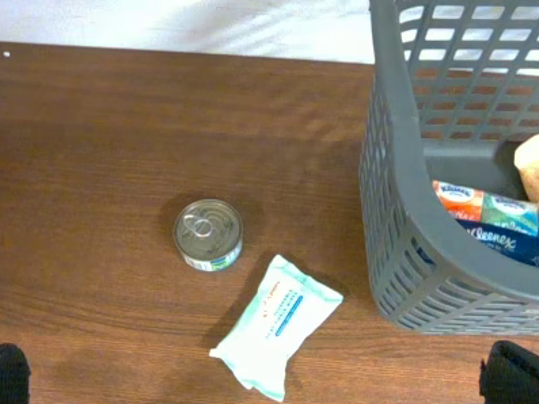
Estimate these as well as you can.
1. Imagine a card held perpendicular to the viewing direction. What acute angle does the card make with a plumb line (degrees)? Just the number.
61
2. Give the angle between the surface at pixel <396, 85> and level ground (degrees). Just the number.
6
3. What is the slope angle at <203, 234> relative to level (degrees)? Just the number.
4
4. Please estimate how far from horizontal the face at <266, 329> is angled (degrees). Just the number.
6
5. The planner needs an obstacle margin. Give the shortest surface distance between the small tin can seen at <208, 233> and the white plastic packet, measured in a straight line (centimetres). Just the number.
3.4
